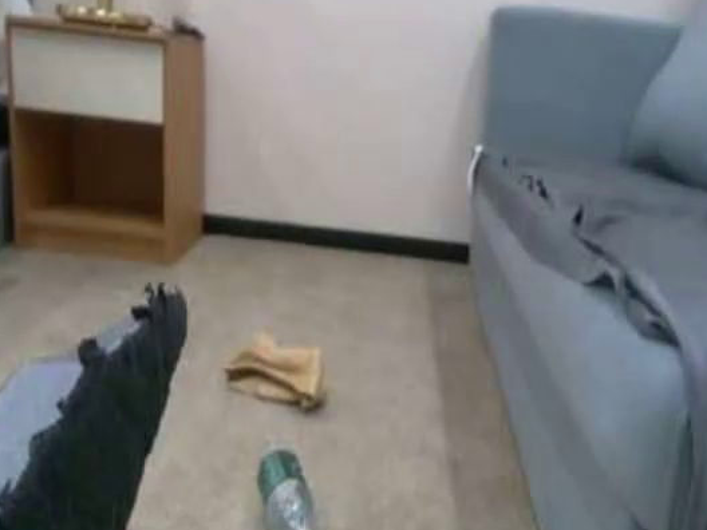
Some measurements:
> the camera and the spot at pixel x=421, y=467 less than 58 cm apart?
No.
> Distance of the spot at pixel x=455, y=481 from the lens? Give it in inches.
37.8 in.
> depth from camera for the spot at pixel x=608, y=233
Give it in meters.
0.782 m.
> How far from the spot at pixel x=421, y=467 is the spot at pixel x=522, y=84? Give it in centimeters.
106.2 cm.
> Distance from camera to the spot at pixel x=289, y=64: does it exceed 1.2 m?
Yes.
